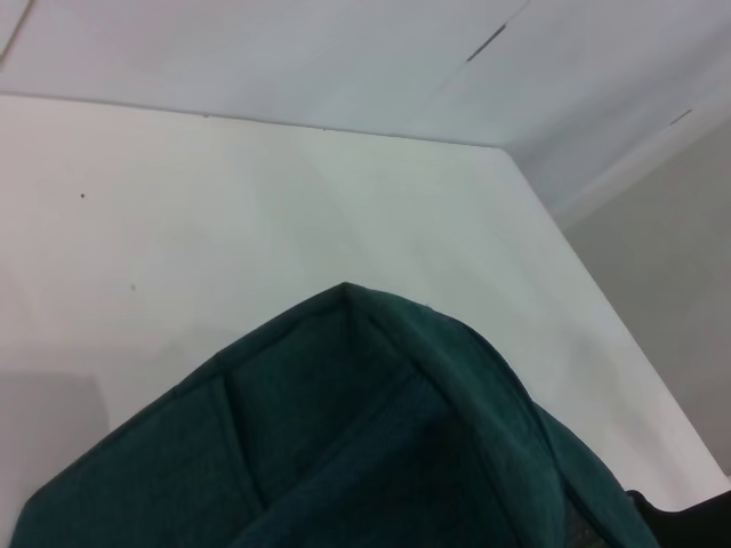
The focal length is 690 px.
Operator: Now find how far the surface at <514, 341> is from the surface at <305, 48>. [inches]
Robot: about 12.6 in
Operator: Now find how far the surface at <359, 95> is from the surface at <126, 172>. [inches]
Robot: about 9.0 in
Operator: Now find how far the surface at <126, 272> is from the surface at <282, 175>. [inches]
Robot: about 7.0 in
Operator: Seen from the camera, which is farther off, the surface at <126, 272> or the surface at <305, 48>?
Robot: the surface at <305, 48>
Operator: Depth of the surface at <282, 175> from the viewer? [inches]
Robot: about 20.4 in
